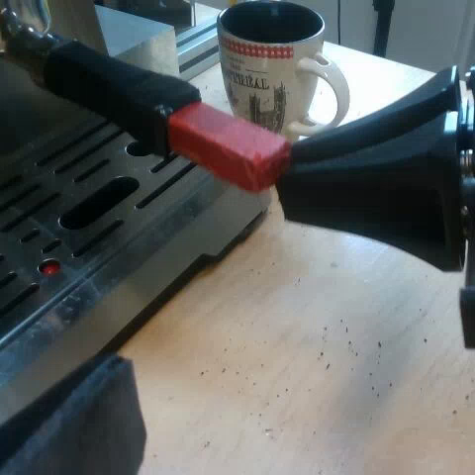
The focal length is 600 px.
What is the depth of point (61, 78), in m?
0.274
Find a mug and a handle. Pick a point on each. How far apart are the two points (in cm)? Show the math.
Mug: pixel (273, 61), depth ≈ 43.0 cm
Handle: pixel (133, 96), depth ≈ 25.9 cm
Difference in the image plane ≈ 8.6 cm
Depth difference = 43.0 - 25.9 = 17.1 cm
Distance = √(difference in the image plane² + depth difference²) = √(8.6² + 17.1²) = 19.1 cm
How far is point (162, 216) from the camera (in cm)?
34.6
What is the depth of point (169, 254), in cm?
34.7
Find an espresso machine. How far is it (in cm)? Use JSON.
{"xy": [99, 225], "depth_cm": 33.4}
